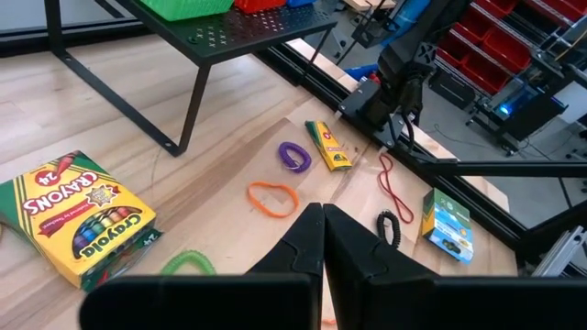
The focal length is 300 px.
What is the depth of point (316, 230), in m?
0.081
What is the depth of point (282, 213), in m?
0.361
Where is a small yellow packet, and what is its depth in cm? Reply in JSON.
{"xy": [327, 146], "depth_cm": 46.8}
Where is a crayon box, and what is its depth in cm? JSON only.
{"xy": [74, 214], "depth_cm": 23.4}
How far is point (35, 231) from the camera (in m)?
0.215
